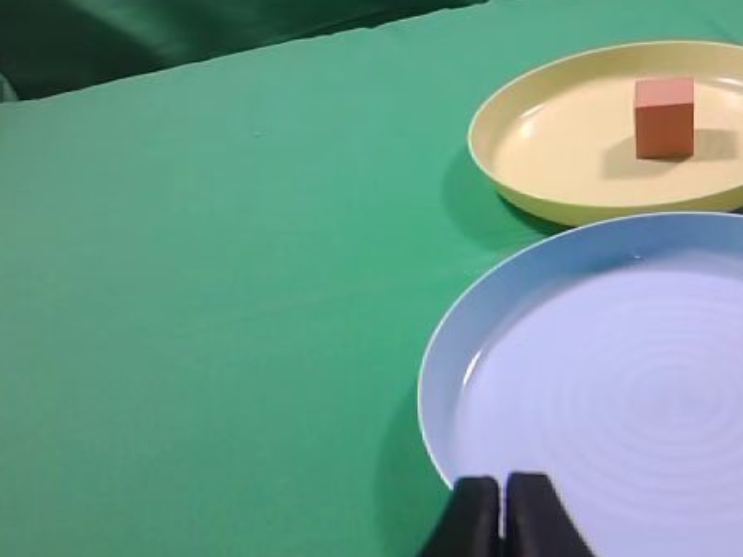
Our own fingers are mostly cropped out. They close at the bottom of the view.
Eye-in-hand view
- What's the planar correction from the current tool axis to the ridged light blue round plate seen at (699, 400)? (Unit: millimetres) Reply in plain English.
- To line the gripper up with the ridged light blue round plate seen at (699, 400) in its own frame, it should move 78 mm to the right and 70 mm down.
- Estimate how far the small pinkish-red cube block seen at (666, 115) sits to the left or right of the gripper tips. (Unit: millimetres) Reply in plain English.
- Centering the tool tip on the small pinkish-red cube block seen at (666, 115) calls for a sideways translation of 93 mm to the right.
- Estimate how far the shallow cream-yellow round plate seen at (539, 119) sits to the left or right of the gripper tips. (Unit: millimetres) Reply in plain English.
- Centering the tool tip on the shallow cream-yellow round plate seen at (539, 119) calls for a sideways translation of 27 mm to the right.
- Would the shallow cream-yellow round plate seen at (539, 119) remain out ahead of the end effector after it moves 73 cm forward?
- no
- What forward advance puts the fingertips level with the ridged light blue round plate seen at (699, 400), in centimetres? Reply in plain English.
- The axial distance from the jaws to the ridged light blue round plate seen at (699, 400) is 18.4 cm.
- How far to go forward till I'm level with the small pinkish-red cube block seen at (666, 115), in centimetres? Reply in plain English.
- For the fingertips to be even with the small pinkish-red cube block seen at (666, 115), the arm must advance 36.1 cm.
